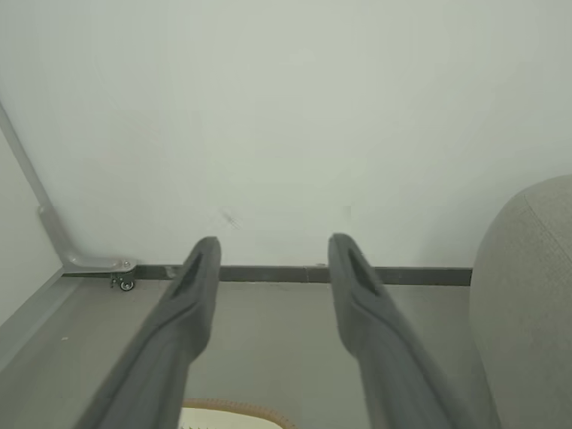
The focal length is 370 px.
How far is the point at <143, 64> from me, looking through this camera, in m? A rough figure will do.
0.76 m

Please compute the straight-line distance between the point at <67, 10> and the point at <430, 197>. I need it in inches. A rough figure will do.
32 in

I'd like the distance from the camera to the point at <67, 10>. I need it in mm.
735 mm

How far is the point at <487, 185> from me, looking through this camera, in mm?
739 mm

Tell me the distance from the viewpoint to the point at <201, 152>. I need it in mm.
822 mm

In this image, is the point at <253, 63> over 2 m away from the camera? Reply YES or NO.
NO

